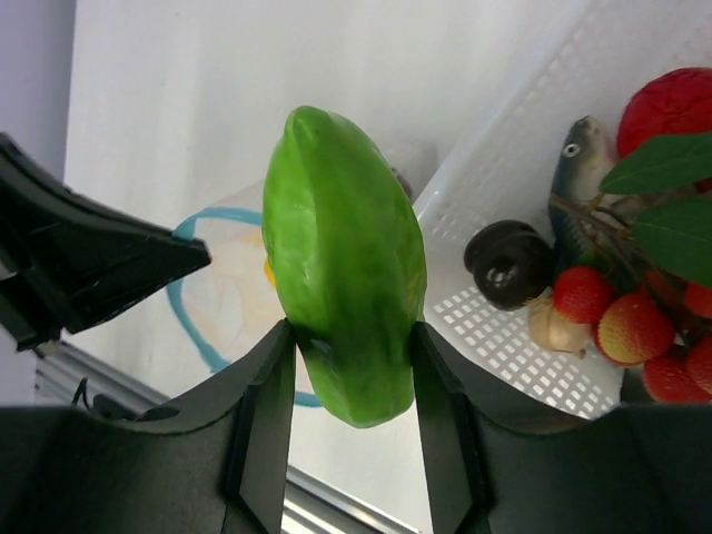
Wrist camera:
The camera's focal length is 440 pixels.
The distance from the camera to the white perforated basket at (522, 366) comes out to 0.31m.
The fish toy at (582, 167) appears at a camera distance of 0.29m.
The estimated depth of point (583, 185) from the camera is 0.29m.
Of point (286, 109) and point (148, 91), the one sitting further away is point (148, 91).
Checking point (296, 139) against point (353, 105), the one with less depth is point (296, 139).
